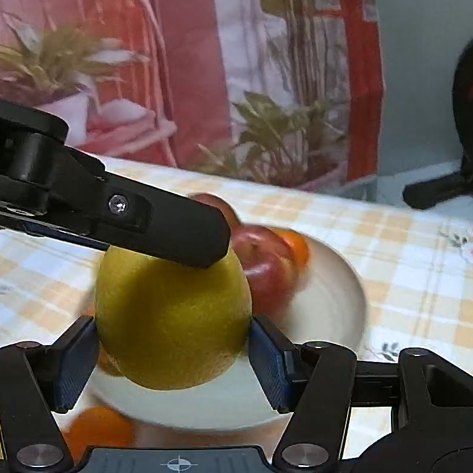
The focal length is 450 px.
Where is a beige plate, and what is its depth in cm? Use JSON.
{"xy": [330, 306], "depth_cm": 29.2}
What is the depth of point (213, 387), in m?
0.258
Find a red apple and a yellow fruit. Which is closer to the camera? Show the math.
Red apple: at (266, 257), depth ≈ 26.7 cm
Yellow fruit: at (172, 325), depth ≈ 12.1 cm
Compare the depths: 12.1 < 26.7
Closer: yellow fruit
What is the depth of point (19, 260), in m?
0.424
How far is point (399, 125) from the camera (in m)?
1.332
